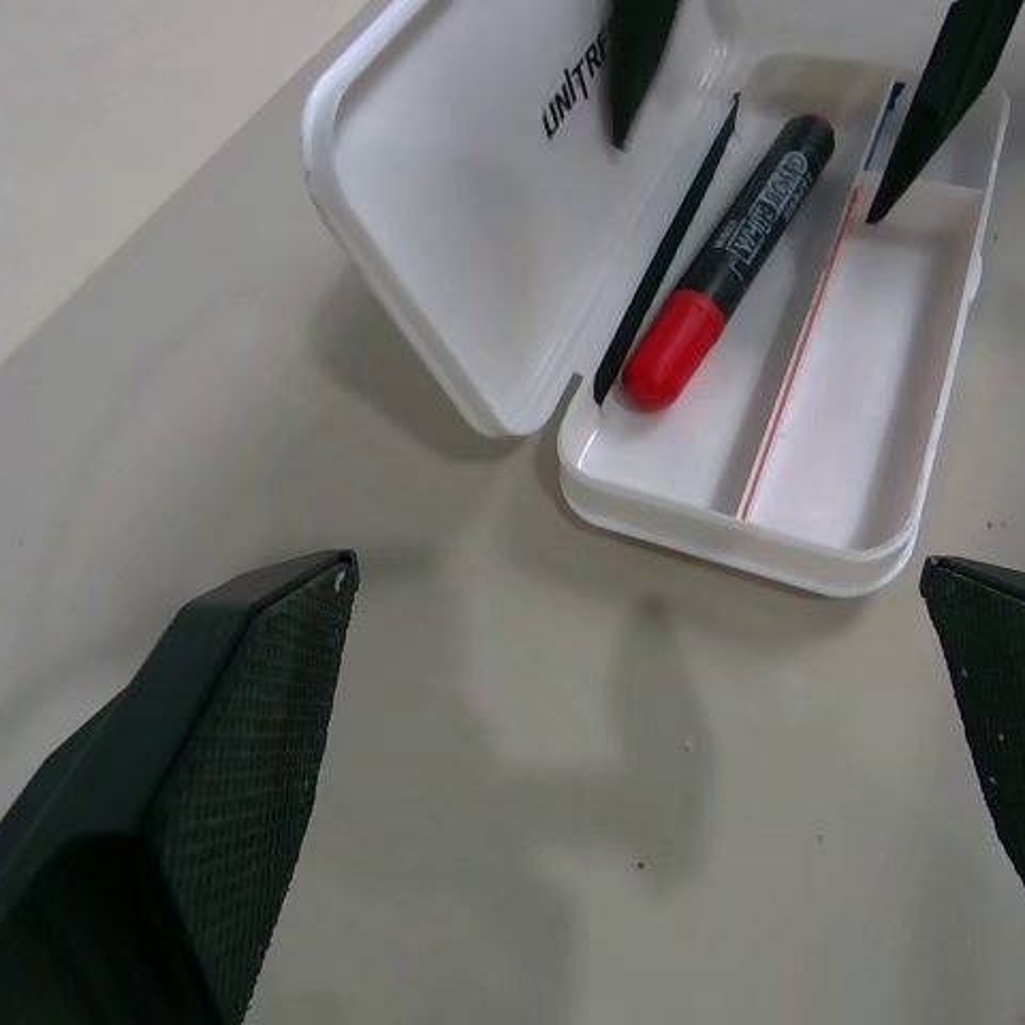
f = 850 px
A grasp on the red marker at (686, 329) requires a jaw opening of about 17 millimetres.
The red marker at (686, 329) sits 226 millimetres from the camera.
